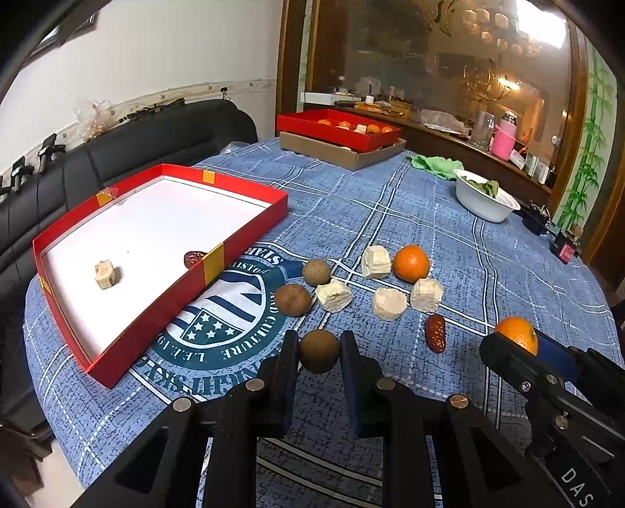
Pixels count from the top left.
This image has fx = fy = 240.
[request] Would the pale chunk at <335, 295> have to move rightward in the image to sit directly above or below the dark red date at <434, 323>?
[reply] yes
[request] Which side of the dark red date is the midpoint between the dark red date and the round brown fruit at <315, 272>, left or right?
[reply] left
